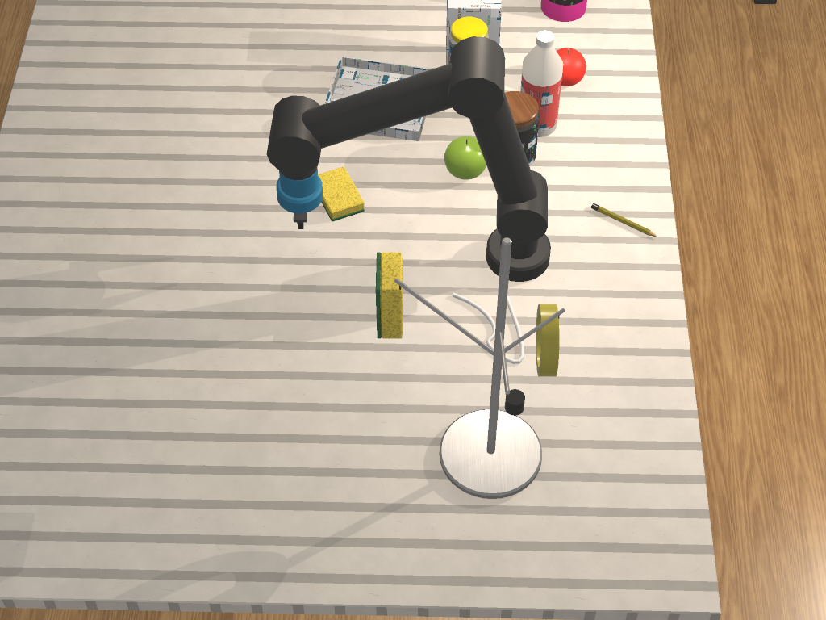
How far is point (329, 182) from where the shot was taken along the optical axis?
8.206ft

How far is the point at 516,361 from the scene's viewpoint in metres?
2.290

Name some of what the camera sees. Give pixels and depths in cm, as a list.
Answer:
- cap (515, 402): 180.8 cm

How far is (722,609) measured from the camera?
2764mm

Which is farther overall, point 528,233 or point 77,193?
point 77,193

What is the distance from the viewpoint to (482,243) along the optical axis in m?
2.449

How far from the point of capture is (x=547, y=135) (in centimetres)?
260.4

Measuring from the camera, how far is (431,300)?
2373 mm

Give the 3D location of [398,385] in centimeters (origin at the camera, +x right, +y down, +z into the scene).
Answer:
(-2.2, 11.7, 226.9)

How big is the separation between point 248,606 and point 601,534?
1.688 ft

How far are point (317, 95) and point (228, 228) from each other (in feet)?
1.147

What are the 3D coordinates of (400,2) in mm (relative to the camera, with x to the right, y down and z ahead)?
(-24, -596, 2830)

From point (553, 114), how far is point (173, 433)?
88.6 centimetres

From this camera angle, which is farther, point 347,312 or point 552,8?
point 552,8

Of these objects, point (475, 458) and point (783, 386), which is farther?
point (783, 386)

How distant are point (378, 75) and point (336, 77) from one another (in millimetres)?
80

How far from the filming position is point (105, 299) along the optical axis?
7.790ft

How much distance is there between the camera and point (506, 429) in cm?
220.2
